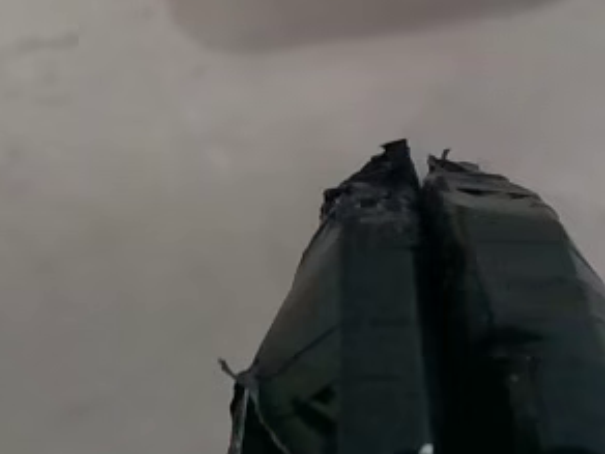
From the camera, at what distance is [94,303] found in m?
0.109

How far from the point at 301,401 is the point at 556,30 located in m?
0.070

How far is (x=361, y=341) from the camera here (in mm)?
65

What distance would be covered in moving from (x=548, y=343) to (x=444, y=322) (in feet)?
0.036

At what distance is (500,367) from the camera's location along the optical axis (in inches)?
2.45

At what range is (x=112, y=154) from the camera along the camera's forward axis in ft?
0.365

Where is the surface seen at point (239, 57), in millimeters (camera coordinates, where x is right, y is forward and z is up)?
(-9, 110, 23)

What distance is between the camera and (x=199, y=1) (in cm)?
11.0

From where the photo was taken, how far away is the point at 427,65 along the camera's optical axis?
109 mm

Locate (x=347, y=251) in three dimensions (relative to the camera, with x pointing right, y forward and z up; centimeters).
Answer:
(0.4, 7.4, -0.2)

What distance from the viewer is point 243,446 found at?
6.4 centimetres

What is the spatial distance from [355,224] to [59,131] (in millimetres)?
52

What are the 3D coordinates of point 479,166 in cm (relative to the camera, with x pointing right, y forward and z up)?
(2.4, 11.0, 0.8)

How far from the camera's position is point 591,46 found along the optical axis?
10.9 centimetres

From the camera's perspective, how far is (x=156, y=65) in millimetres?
111

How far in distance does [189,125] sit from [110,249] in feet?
0.064

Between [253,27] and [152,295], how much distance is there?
0.124 feet
